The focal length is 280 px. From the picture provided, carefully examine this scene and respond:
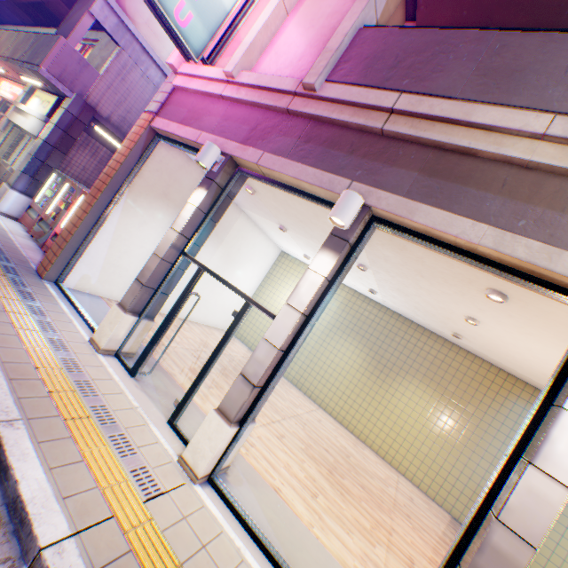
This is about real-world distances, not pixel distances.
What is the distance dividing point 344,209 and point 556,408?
283cm

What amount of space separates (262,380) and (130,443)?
1.81 m

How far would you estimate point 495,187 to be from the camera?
128 inches

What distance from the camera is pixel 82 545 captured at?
7.61 feet

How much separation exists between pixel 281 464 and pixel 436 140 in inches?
226

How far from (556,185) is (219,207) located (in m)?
4.89

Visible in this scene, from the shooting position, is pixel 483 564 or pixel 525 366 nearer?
pixel 483 564

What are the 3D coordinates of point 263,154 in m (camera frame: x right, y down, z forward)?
(-0.36, -2.21, 4.86)

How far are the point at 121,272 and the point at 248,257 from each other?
16.0 feet

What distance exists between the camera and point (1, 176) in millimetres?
9844

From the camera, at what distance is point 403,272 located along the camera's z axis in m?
5.98

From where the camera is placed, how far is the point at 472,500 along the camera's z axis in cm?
804

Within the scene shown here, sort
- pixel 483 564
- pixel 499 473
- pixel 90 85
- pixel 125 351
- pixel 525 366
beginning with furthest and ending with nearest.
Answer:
pixel 90 85, pixel 525 366, pixel 125 351, pixel 499 473, pixel 483 564

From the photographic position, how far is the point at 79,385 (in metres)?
3.98

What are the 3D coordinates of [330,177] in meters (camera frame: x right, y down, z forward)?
(0.68, -1.56, 4.17)

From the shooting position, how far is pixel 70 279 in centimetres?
680

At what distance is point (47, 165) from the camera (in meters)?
9.05

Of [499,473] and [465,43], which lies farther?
[465,43]

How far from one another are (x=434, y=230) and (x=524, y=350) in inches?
179

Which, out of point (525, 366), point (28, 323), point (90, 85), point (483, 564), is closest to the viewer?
point (483, 564)

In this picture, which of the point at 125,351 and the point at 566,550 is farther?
the point at 566,550

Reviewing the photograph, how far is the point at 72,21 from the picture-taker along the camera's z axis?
8.59m

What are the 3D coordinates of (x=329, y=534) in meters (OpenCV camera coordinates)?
(0.68, 3.75, 4.25)
